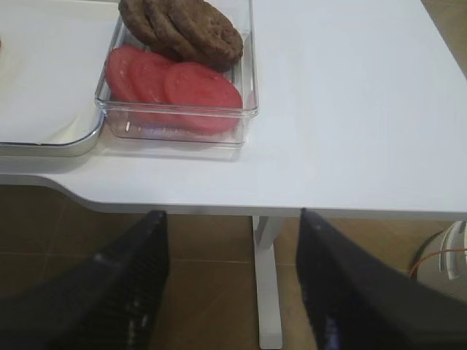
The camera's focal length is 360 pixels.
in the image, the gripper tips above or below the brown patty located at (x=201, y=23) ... Below
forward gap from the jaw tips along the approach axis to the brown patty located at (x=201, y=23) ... 11.2 inches
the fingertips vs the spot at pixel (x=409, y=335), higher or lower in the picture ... Higher
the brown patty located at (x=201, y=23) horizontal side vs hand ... Left
